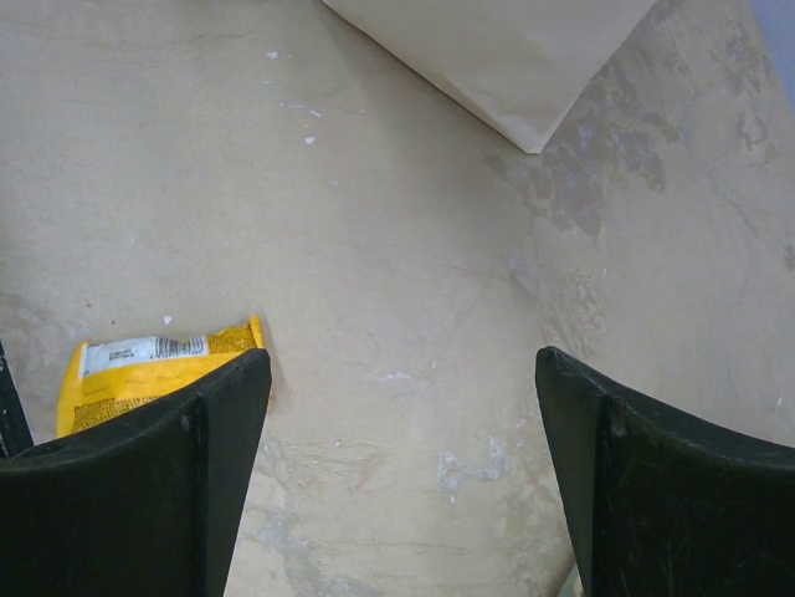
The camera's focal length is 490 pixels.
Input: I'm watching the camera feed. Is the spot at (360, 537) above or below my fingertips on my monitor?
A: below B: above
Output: A
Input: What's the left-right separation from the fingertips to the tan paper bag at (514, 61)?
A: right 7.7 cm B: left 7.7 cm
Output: A
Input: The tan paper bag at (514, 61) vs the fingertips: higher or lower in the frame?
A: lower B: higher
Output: B
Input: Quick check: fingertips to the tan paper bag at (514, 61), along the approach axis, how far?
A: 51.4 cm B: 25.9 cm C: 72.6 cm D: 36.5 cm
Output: B
